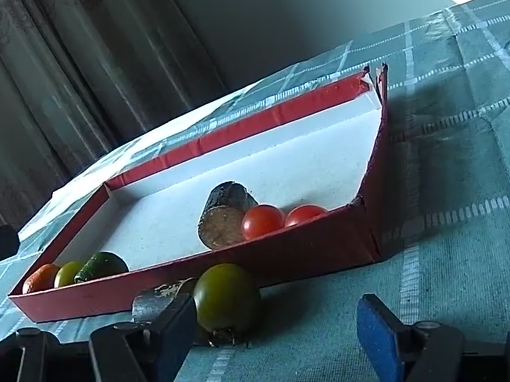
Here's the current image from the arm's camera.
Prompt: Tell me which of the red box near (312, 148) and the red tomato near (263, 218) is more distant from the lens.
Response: The red box

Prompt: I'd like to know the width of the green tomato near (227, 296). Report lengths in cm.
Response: 3.2 centimetres

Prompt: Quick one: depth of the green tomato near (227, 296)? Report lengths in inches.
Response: 8.0 inches

